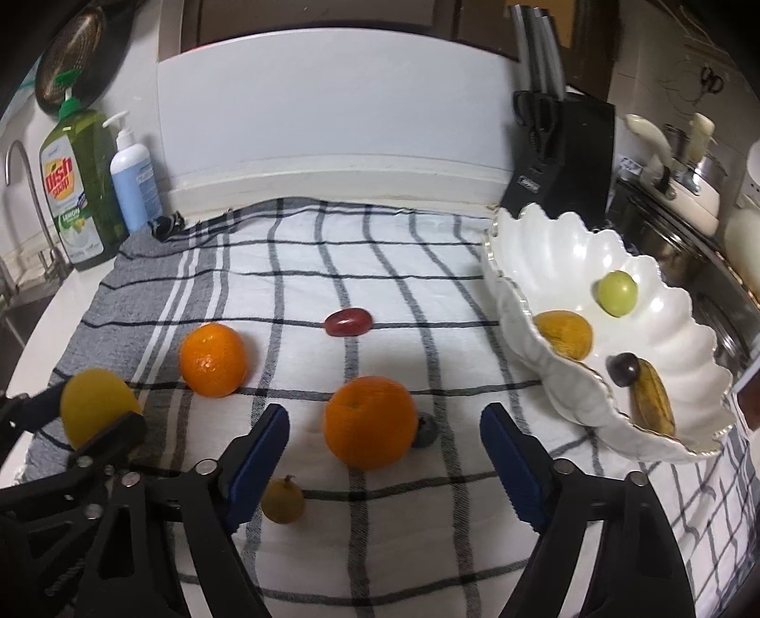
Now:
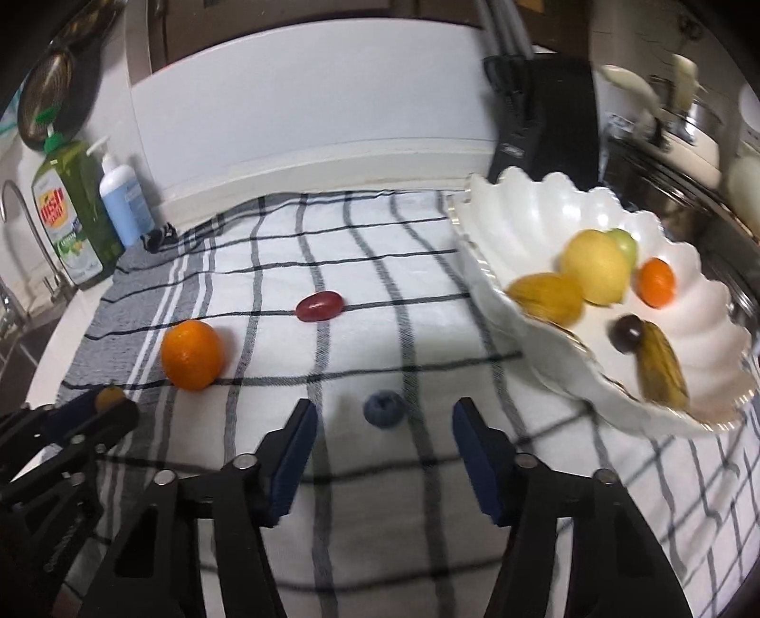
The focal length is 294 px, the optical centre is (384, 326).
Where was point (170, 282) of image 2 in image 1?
[179, 275]
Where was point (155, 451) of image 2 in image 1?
[168, 460]
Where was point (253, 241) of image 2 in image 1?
[270, 244]
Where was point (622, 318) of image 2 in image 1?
[621, 355]
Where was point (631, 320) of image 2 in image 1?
[628, 357]
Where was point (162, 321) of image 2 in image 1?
[171, 317]
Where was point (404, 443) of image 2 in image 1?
[436, 461]
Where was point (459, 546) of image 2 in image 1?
[483, 555]
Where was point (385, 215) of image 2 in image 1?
[405, 234]
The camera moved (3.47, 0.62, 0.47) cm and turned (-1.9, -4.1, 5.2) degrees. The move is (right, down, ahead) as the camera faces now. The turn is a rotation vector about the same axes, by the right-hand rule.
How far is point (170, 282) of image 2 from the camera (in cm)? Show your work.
In image 1: (179, 275)
Lens distortion: too large to triangulate
Depth by eye ≈ 25.0 cm
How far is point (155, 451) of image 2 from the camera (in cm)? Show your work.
In image 1: (168, 460)
Lens distortion: too large to triangulate
Depth by eye ≈ 13.4 cm
